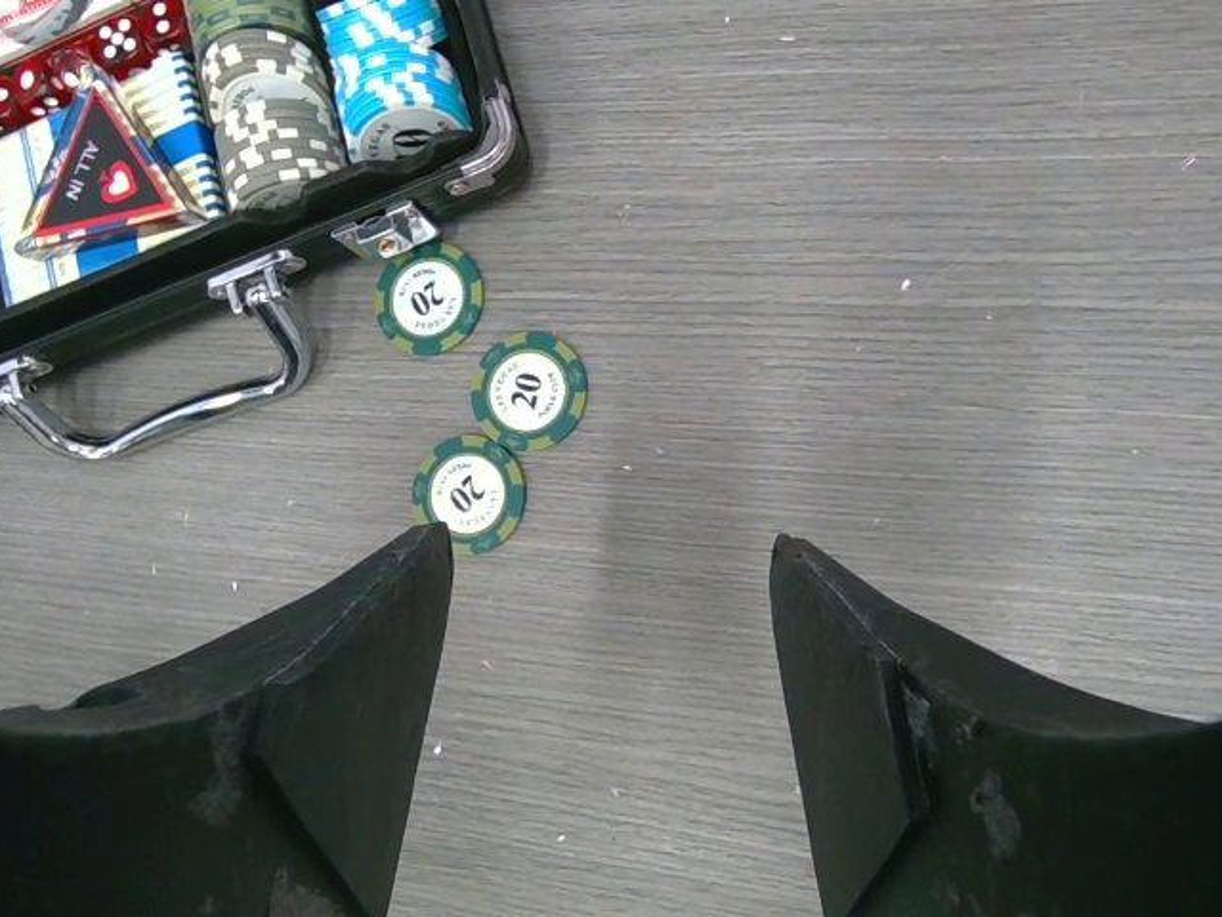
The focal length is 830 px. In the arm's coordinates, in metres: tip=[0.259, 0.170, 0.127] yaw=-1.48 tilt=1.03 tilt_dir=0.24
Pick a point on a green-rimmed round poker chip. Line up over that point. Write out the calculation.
Green-rimmed round poker chip: at (466, 482)
Spot straight below the gripper: (699, 560)
Offset right in the picture: about -0.078 m
Offset up in the picture: about 0.026 m
Picture right, in the arm's axes = (cos(yaw), sin(yaw)) = (cos(-1.48), sin(-1.48)) = (0.091, -0.996)
Picture up, in the arm's axes = (-sin(yaw), cos(yaw)) = (0.996, 0.091)
Move = offset right * picture right + offset up * picture up = -0.078 * (0.091, -0.996) + 0.026 * (0.996, 0.091) = (0.019, 0.080) m
Goal = tip + move = (0.259, 0.170) + (0.019, 0.080) = (0.278, 0.250) m
Distance to move = sqrt(0.019^2 + 0.080^2) = 0.082 m
Already lined up (within 0.02 m)? 0.082 >= 0.02, so no
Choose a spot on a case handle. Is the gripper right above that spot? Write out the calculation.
Case handle: at (254, 287)
Spot straight below the gripper: (699, 560)
Offset right in the picture: about -0.139 m
Offset up in the picture: about 0.087 m
Picture right, in the arm's axes = (cos(yaw), sin(yaw)) = (cos(-1.48), sin(-1.48)) = (0.091, -0.996)
Picture up, in the arm's axes = (-sin(yaw), cos(yaw)) = (0.996, 0.091)
Move = offset right * picture right + offset up * picture up = -0.139 * (0.091, -0.996) + 0.087 * (0.996, 0.091) = (0.074, 0.146) m
Goal = tip + move = (0.259, 0.170) + (0.074, 0.146) = (0.333, 0.316) m
Distance to move = sqrt(0.074^2 + 0.146^2) = 0.164 m
Lined up (within 0.02 m)? 0.164 >= 0.02, so no
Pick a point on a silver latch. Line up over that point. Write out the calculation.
Silver latch: at (382, 237)
Spot straight below the gripper: (699, 560)
Offset right in the picture: about -0.095 m
Offset up in the picture: about 0.101 m
Picture right, in the arm's axes = (cos(yaw), sin(yaw)) = (cos(-1.48), sin(-1.48)) = (0.091, -0.996)
Picture up, in the arm's axes = (-sin(yaw), cos(yaw)) = (0.996, 0.091)
Move = offset right * picture right + offset up * picture up = -0.095 * (0.091, -0.996) + 0.101 * (0.996, 0.091) = (0.092, 0.104) m
Goal = tip + move = (0.259, 0.170) + (0.092, 0.104) = (0.351, 0.274) m
Distance to move = sqrt(0.092^2 + 0.104^2) = 0.139 m
Already lined up (within 0.02 m)? 0.139 >= 0.02, so no
